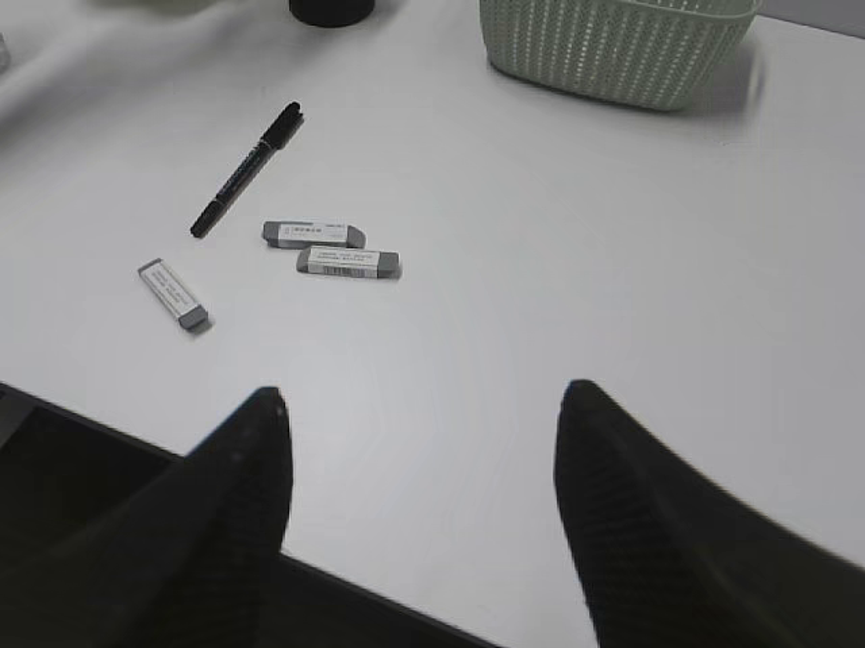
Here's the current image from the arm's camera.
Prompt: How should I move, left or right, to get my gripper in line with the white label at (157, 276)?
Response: left

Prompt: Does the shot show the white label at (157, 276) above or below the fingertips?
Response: above

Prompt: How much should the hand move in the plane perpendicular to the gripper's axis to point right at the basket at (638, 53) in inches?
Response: 6.1 inches right, 1.4 inches up

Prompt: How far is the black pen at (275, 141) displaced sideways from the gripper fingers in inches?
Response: 4.0 inches left

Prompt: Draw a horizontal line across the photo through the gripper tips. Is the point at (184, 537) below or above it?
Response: below

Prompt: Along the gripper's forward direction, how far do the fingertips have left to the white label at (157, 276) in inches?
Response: about 10.8 inches

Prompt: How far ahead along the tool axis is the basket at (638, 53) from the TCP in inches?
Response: about 15.5 inches

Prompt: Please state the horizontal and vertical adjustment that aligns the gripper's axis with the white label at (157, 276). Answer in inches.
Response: 6.2 inches left, 3.2 inches down

